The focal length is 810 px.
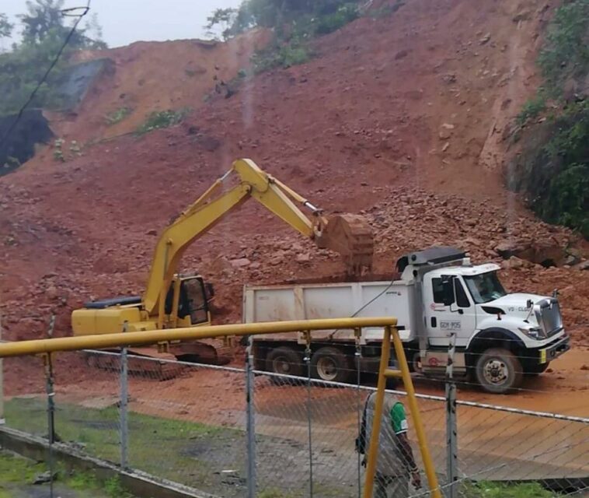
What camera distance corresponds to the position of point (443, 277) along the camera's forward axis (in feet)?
46.3

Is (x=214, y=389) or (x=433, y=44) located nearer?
(x=214, y=389)

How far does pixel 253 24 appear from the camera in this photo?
5844 centimetres

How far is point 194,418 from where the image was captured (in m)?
10.6

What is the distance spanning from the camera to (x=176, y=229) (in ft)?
57.3

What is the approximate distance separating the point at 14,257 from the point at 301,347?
1663 cm

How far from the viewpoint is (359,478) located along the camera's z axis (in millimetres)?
6414

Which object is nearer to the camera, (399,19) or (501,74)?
(501,74)

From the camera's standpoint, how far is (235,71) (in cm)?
5275

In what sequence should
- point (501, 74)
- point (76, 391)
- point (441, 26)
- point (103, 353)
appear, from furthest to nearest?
point (441, 26) → point (501, 74) → point (76, 391) → point (103, 353)

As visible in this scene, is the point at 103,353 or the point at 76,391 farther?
the point at 76,391

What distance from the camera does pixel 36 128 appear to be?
156 ft

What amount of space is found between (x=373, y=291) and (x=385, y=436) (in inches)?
337

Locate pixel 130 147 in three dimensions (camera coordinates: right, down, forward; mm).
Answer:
(-8303, -5123, 40875)

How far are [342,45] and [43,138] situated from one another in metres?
18.3

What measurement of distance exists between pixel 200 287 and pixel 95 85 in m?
40.1

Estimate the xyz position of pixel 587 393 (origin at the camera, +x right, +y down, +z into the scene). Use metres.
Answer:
(4.84, 2.39, 13.40)

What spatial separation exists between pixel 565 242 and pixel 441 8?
23.0m

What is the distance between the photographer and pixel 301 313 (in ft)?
50.6

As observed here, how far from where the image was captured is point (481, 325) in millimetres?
13758

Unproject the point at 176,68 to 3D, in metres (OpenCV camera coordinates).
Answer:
(-8.36, -12.69, 57.06)

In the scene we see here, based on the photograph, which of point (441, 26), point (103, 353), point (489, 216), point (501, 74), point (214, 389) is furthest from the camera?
point (441, 26)

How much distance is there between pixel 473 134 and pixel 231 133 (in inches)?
466
